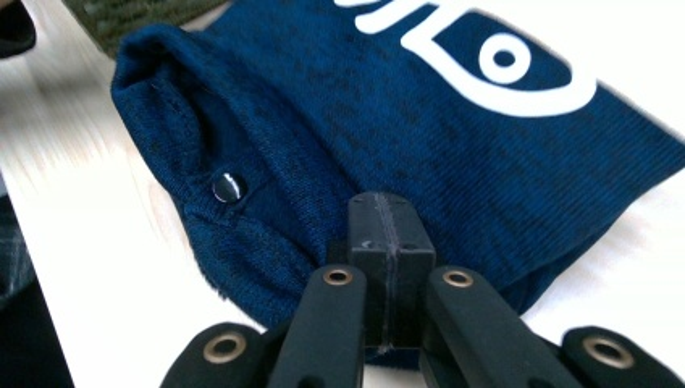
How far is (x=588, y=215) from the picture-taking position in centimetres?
10.2

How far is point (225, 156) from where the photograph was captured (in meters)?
0.17

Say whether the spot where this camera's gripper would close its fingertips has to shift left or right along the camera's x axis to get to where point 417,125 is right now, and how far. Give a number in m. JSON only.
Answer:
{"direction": "right", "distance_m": 0.022}

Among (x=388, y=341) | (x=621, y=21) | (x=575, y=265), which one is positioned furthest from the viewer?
(x=621, y=21)

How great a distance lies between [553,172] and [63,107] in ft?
1.03

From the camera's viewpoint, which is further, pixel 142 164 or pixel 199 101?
pixel 142 164

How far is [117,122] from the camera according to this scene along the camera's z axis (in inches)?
9.43

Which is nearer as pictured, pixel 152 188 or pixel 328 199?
pixel 328 199

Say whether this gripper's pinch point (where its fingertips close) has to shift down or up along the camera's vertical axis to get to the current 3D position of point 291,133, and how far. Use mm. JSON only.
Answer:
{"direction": "up", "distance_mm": 30}

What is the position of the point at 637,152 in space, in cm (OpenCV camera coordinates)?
(9.0, -1.3, 10.7)

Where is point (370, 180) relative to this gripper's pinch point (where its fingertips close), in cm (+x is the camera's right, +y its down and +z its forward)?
(0.2, -1.2, 2.3)

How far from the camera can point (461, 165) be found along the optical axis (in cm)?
13.0

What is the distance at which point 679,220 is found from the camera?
0.15 meters

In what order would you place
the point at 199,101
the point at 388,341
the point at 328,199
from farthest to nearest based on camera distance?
the point at 199,101 → the point at 328,199 → the point at 388,341

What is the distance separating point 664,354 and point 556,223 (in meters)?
0.08

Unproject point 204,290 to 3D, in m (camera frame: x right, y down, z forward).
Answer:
(-0.064, 0.045, 0.162)

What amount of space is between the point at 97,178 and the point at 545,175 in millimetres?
236

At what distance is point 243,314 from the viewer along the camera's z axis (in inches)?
5.76

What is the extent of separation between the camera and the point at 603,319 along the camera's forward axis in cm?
13.5

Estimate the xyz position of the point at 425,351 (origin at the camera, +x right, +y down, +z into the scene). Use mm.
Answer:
(17, 33, 72)

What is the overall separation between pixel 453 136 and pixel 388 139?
0.084 feet

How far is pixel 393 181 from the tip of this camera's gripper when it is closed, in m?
0.03

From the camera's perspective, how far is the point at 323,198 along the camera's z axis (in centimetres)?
12.4

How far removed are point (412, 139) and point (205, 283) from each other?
114mm

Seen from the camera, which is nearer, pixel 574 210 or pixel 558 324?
pixel 574 210

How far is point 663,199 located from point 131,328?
24.8cm

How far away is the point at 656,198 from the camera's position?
160 millimetres
